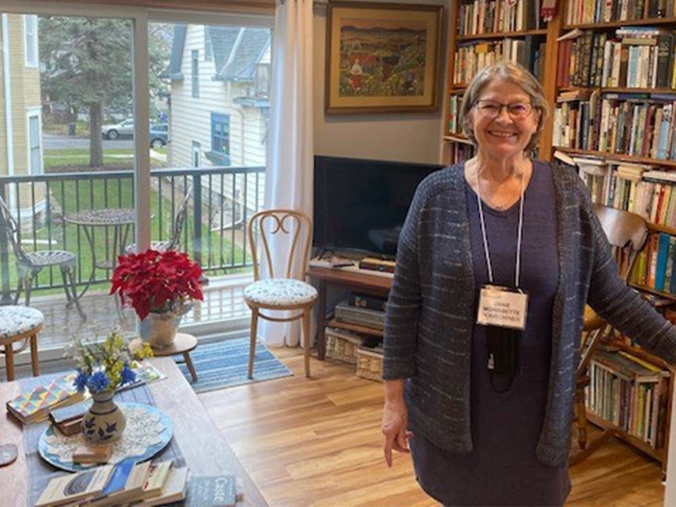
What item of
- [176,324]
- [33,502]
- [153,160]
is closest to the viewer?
[33,502]

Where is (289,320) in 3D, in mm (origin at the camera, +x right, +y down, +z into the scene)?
(-266, 367, 4149)

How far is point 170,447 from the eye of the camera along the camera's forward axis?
2.33 metres

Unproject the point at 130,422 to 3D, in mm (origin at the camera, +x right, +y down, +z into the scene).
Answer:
(-678, 552, 2443)

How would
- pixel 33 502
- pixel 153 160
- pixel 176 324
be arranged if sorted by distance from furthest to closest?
pixel 153 160, pixel 176 324, pixel 33 502

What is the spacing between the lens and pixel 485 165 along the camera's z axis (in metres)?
1.73

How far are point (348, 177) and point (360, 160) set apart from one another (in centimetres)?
12

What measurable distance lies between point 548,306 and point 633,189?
1950 millimetres

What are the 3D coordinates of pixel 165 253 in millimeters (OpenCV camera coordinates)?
(-811, -2, 3509)

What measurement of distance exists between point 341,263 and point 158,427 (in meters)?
2.05

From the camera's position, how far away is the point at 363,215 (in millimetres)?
4254

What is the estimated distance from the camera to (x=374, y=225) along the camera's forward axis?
4.24 metres

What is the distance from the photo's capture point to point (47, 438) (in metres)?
2.33

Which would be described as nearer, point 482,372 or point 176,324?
point 482,372

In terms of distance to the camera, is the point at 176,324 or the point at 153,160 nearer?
the point at 176,324

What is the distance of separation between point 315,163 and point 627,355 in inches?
76.8

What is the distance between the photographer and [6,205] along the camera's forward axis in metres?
3.84

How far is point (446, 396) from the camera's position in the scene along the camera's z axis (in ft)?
5.43

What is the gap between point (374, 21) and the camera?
14.5 ft

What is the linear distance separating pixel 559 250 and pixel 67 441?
1595 mm

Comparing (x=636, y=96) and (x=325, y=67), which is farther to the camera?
(x=325, y=67)

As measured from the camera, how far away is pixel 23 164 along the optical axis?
12.5ft

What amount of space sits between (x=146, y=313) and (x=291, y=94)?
4.98ft
